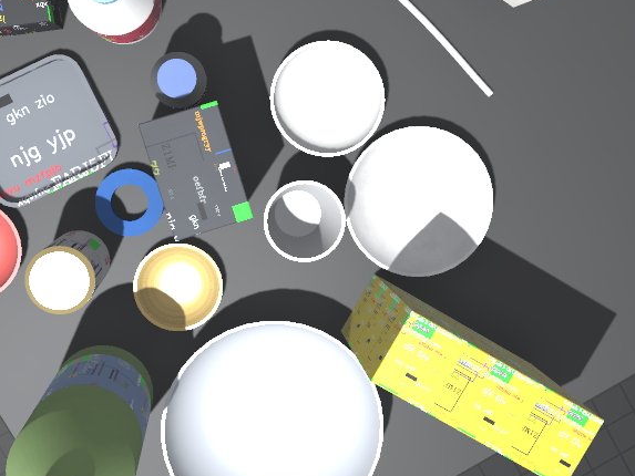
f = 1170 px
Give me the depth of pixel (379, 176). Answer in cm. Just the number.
103.3

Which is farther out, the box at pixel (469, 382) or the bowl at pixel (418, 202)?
bowl

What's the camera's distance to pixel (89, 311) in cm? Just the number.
102.9

